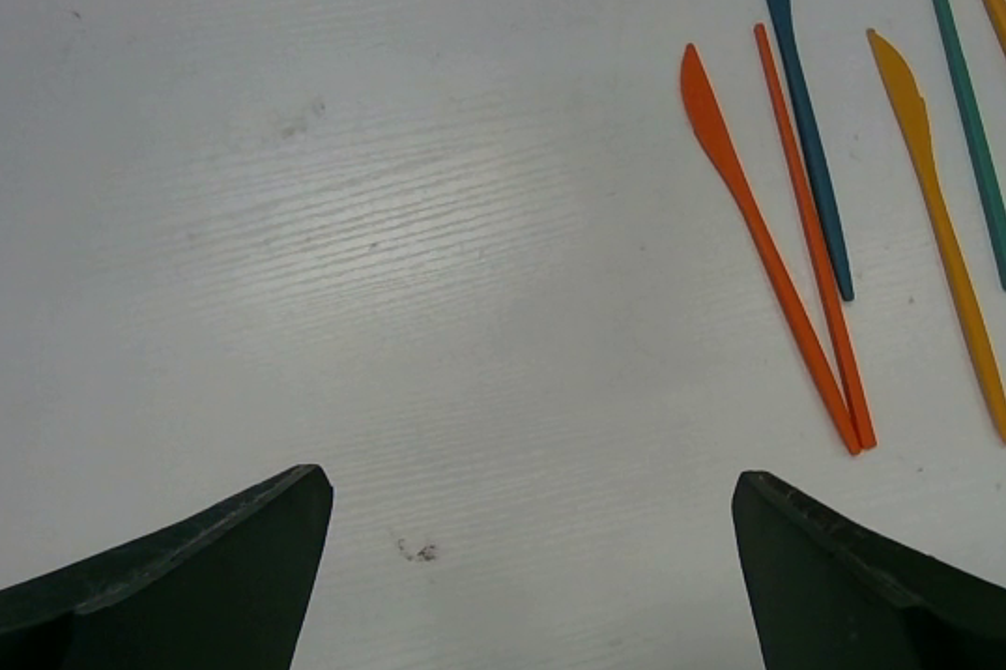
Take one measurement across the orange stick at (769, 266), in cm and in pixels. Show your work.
True span ≈ 17.5 cm
Endpoints: (682, 60), (844, 443)
Span in pixels = √((844 − 682)² + (443 − 60)²) = 416 px
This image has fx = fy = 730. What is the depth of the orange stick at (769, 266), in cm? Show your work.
Depth = focal length × true span ÷ span in pixels = 730 × 17.5 ÷ 416 = 30.7 cm
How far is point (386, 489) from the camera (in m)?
0.299
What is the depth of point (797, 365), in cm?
30.7
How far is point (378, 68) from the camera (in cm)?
30.3
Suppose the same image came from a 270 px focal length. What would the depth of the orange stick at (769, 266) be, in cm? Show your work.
Depth = focal length × true span ÷ span in pixels = 270 × 17.5 ÷ 416 = 11.4 cm
